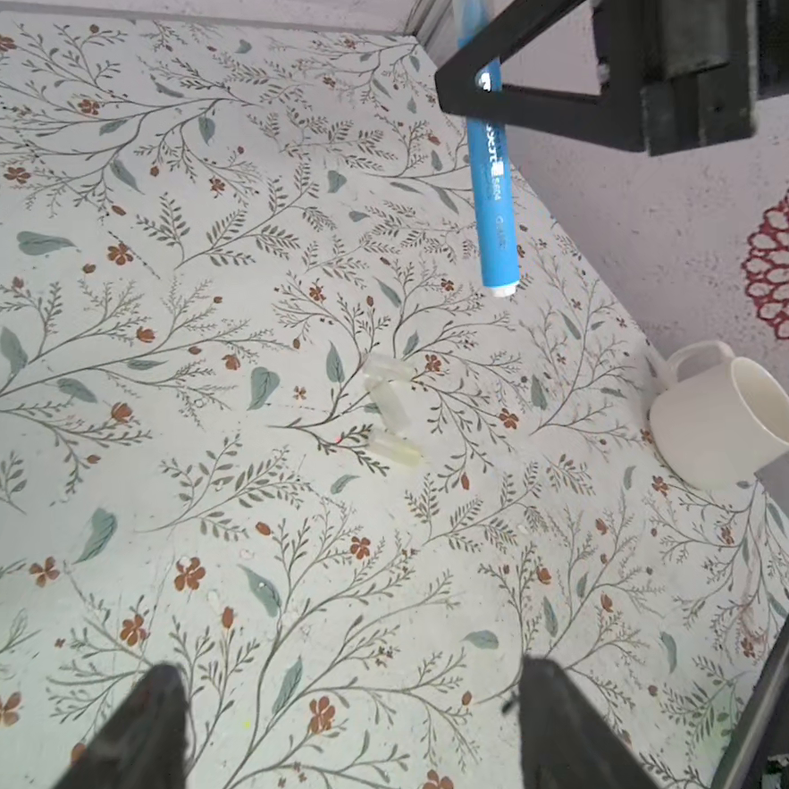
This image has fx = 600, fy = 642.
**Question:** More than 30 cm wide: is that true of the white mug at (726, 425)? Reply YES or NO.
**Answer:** NO.

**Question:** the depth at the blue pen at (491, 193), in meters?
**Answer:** From the viewpoint of this photo, the blue pen at (491, 193) is 0.227 m away.

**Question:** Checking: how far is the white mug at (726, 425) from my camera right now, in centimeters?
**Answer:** The white mug at (726, 425) lies at roughly 50.8 cm from the camera.

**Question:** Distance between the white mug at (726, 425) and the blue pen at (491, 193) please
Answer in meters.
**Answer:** A string stretched from the white mug at (726, 425) to the blue pen at (491, 193) would measure 0.398 m.

